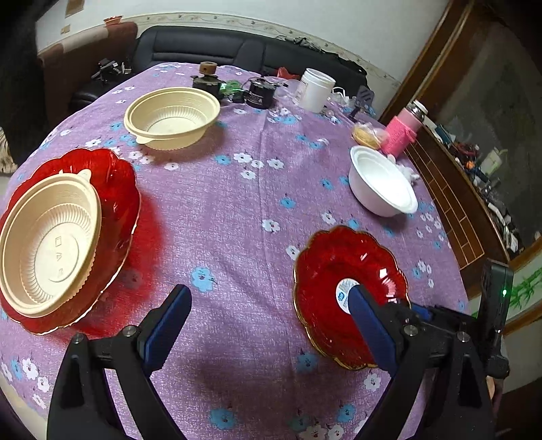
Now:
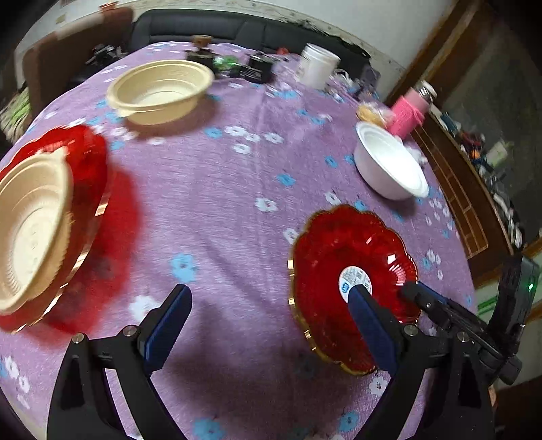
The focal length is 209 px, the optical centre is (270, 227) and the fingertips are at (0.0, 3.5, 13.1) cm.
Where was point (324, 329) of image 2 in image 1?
[323, 331]
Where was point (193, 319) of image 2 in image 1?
[210, 321]
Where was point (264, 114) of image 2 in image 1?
[266, 141]
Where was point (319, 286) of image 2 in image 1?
[318, 295]
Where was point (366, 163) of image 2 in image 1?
[359, 184]
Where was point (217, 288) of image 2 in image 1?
[231, 296]
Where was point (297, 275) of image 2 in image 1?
[299, 285]
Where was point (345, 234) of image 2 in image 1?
[341, 251]
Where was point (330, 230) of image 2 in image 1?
[328, 248]
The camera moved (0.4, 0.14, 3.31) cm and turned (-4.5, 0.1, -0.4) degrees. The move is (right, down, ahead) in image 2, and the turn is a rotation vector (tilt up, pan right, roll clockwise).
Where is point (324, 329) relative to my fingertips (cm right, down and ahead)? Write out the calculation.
Same point in image 1: (323, 331)
Lens distortion: significant, but it mostly cancels in the depth
Without the rotation = (323, 331) rotated by (4.5, -0.1, 0.4) degrees = (320, 312)
Shift in y = 312 - 329 = -17 px
Pixels from centre = 312 - 227 = 85 px
Depth = (focal length × move down - pixels from centre × move ahead) / shift = (209 × 0.14 - 85 × 3.31) / (-17) = (29.26 - 281.35) / (-17) = -252.09 / (-17) = 14.8 cm
Right of the camera ≈ 4.3 cm
Down from the camera ≈ 8.2 cm
Offset = (right, down, depth) - fingertips = (4.3, 8.2, 14.8) - (0.0, 3.5, 13.1) = (4.3, 4.7, 1.7) cm
Would closing now pinch that exact spot? no
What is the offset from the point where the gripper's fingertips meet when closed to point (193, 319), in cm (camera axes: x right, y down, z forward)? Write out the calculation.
Same point in image 1: (210, 321)
Lens distortion: too large to triangulate
Depth ≈ 13.3 cm
Right of the camera ≈ -5.6 cm
Down from the camera ≈ 6.6 cm
Offset = (right, down, depth) - fingertips = (-5.6, 6.6, 13.3) - (0.0, 3.5, 13.1) = (-5.6, 3.1, 0.2) cm
Would closing now pinch that exact spot? no
